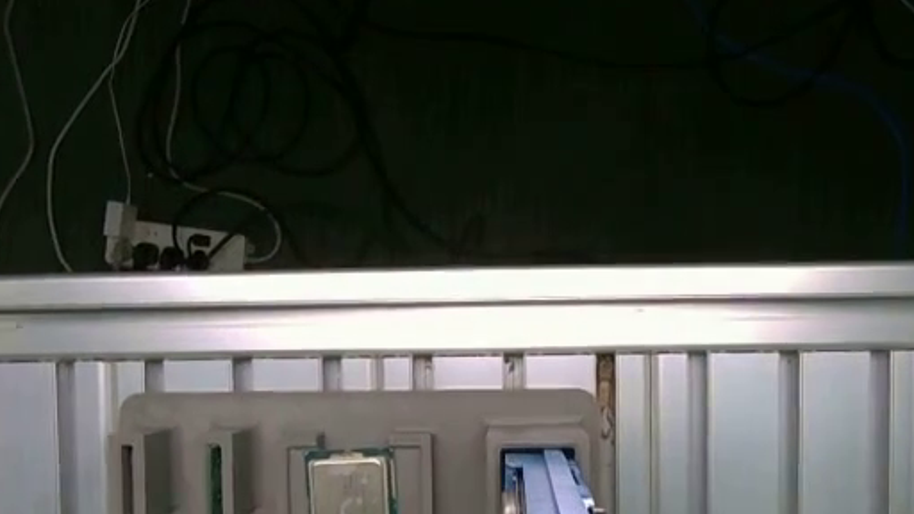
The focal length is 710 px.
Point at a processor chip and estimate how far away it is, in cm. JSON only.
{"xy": [348, 482], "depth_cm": 28.9}
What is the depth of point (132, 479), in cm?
28.2
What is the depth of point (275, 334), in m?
0.309
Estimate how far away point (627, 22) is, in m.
1.114
